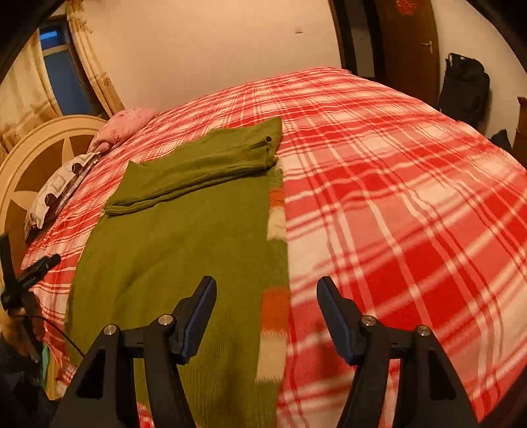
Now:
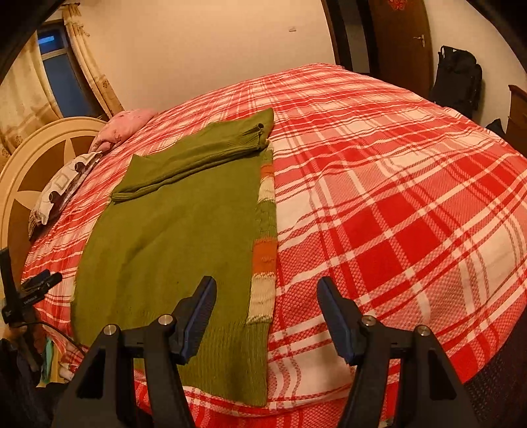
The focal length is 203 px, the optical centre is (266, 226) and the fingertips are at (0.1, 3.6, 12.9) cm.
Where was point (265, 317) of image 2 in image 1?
[275, 378]
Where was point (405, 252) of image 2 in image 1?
[430, 316]
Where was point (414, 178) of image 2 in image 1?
[443, 221]
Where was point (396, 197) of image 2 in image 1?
[424, 245]
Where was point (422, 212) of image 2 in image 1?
[450, 265]
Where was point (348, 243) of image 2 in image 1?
[370, 300]
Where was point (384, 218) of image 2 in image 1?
[410, 272]
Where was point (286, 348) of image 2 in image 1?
[296, 407]
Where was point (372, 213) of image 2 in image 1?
[398, 264]
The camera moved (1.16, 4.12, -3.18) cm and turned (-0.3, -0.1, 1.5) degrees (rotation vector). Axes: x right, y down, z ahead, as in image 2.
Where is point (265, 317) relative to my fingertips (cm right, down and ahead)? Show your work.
Same point in image 1: (275, 378)
Lens distortion: too large to triangulate
Depth ~ 15.9 cm
Right of the camera ~ 0.0 cm
Down from the camera ~ 7.7 cm
From the fingertips = (right, down, depth) - fingertips = (0.0, 7.7, 15.9) - (0.1, 3.6, 12.9) = (-0.1, 4.1, 3.0) cm
Between the fingers? no
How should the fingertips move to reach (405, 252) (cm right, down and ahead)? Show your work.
Same point in image 1: (430, 316)
Lens distortion: too large to triangulate
Depth ~ 13.4 cm
Right of the camera ~ 11.2 cm
Down from the camera ~ 2.1 cm
From the fingertips = (right, down, depth) - fingertips = (11.2, 2.1, 13.4) - (0.1, 3.6, 12.9) = (11.1, -1.5, 0.5) cm
Between the fingers? no
